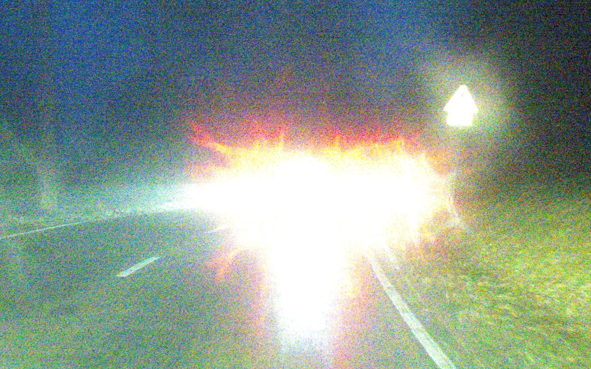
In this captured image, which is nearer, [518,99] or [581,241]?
[581,241]

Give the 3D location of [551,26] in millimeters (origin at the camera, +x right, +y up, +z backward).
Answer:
(6338, 3880, -34172)

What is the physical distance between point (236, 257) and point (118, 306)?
1170 cm

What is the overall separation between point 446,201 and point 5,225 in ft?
29.5

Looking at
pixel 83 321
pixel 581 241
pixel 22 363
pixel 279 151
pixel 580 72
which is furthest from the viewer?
pixel 580 72

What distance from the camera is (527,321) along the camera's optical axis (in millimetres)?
12343

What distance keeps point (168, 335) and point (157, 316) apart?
1.41 m

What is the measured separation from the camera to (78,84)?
49112 mm

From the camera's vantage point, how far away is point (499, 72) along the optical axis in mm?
34420

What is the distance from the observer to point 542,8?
34134 mm

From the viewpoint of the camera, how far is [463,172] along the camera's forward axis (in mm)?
34599

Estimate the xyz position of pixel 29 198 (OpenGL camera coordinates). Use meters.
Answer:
(-5.42, -0.28, -28.01)

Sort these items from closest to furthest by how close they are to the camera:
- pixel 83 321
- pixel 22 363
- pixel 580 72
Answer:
pixel 22 363 < pixel 83 321 < pixel 580 72

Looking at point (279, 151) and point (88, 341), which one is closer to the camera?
point (88, 341)

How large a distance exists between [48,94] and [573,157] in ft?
70.7

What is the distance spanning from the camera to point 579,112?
112 ft

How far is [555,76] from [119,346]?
970 inches

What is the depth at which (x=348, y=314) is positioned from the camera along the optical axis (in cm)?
1424

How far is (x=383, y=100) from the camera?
114 feet

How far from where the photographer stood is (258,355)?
1087 centimetres

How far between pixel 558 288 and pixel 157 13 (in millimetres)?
54382

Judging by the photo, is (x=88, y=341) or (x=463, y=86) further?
(x=463, y=86)

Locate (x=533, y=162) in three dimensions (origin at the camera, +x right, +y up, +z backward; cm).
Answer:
(593, 54, -3440)
